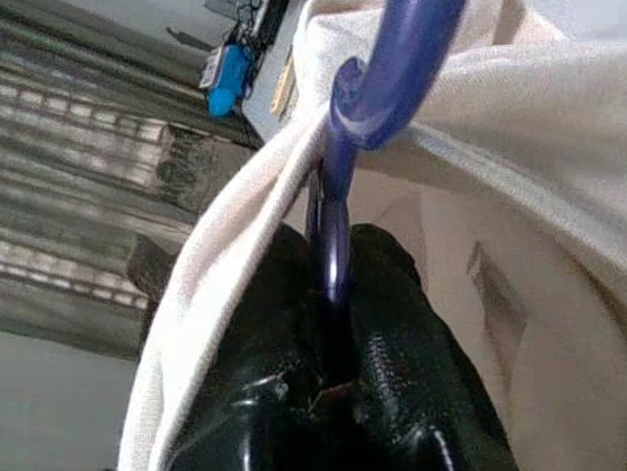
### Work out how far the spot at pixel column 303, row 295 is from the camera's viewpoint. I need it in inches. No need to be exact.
3 inches

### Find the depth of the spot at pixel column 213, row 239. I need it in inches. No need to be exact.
3 inches

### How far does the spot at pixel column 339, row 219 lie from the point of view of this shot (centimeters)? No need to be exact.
8 centimeters

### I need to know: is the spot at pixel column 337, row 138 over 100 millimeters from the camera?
no

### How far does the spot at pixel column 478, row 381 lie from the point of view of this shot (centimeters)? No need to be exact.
7 centimeters

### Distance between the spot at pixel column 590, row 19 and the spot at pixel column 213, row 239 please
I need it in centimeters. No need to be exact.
25 centimeters

